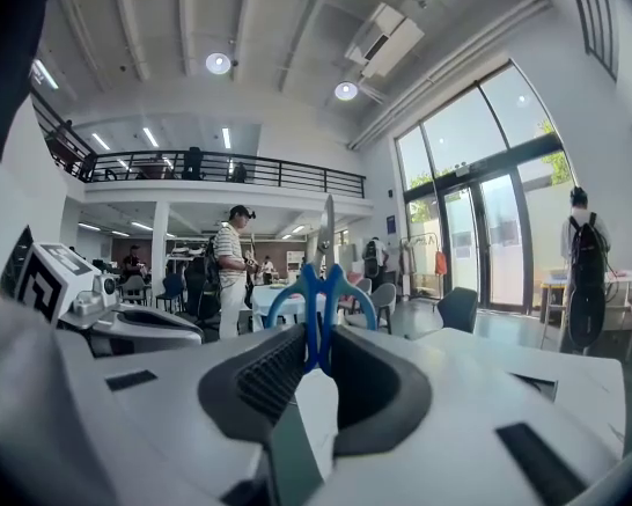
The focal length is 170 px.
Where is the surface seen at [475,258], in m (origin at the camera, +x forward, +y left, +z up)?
(2.628, -3.033, -0.169)

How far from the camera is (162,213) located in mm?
3058

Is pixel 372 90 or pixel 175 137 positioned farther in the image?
pixel 175 137

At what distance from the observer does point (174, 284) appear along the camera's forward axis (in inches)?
116.69

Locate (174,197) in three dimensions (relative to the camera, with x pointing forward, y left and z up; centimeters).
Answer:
(314.4, 314.9, 116.6)

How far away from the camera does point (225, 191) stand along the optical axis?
137.46 inches

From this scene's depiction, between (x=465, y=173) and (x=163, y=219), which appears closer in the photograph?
(x=465, y=173)

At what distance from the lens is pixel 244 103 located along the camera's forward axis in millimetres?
4011

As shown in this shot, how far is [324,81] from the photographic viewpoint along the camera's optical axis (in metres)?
3.657

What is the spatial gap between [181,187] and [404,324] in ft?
17.142

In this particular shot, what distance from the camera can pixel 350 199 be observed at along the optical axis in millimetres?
4574

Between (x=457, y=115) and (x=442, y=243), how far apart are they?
2948mm

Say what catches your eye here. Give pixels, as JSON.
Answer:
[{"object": "blue handles", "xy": [320, 291]}]

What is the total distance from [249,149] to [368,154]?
166.93 inches

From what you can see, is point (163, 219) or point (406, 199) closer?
point (163, 219)

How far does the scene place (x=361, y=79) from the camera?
9.961ft

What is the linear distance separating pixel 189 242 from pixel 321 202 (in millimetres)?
3399

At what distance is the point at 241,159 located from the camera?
4.098 metres
